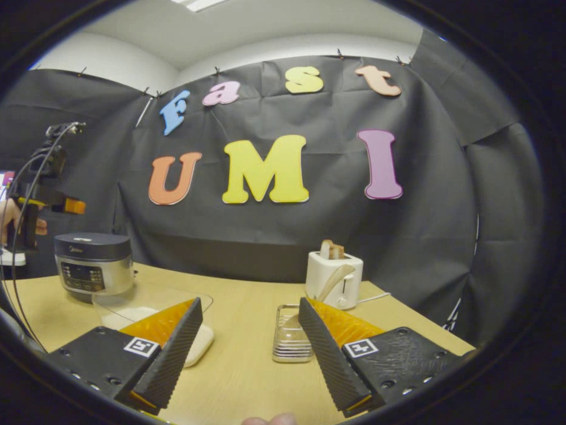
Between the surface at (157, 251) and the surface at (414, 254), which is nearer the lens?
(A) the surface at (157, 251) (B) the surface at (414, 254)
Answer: (B)
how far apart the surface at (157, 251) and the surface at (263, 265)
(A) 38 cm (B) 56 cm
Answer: (B)
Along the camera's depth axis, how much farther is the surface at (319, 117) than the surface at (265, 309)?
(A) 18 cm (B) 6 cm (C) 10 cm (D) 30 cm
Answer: (D)
